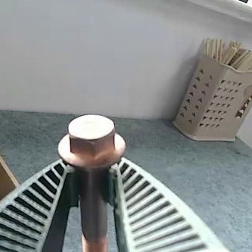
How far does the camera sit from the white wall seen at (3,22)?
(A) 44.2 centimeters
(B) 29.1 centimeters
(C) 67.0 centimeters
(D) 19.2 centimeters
A
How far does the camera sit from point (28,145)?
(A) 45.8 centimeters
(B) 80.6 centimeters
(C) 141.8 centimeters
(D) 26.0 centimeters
A
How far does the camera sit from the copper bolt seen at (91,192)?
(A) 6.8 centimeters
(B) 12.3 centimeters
B
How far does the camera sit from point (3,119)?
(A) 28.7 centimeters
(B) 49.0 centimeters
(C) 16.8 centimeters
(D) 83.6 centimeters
B
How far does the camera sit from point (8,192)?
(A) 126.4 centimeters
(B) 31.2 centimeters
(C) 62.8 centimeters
B
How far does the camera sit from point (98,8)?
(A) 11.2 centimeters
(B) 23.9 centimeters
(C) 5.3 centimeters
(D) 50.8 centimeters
D
